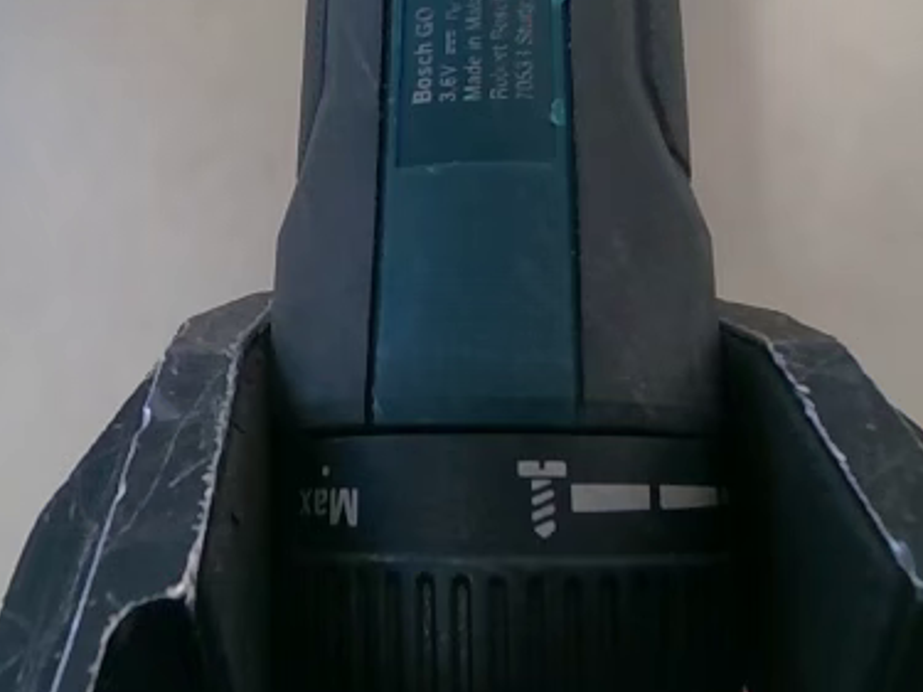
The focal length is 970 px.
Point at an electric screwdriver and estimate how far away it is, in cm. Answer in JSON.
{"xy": [503, 579], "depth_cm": 6.7}
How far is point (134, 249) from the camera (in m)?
0.13
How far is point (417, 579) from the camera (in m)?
0.07
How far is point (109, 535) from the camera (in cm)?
6.2
